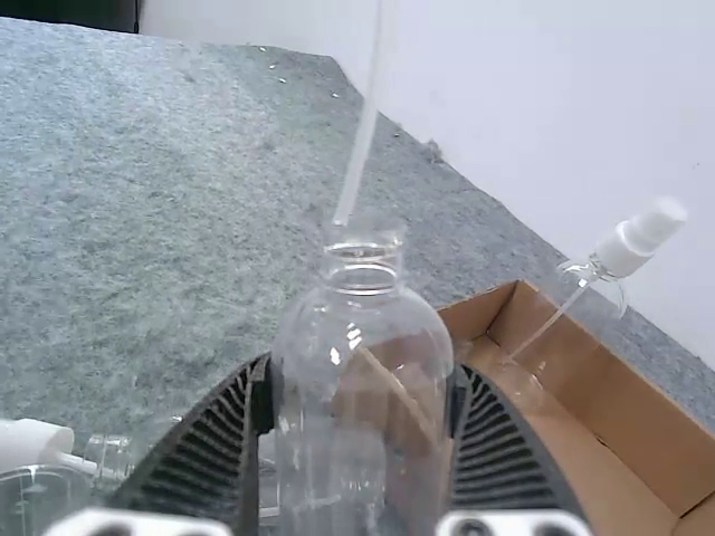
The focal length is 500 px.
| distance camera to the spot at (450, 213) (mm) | 488 |
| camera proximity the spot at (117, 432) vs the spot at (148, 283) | spot at (117, 432) |
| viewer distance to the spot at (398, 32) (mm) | 582 |
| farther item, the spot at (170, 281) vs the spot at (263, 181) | spot at (263, 181) |
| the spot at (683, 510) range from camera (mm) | 272 |
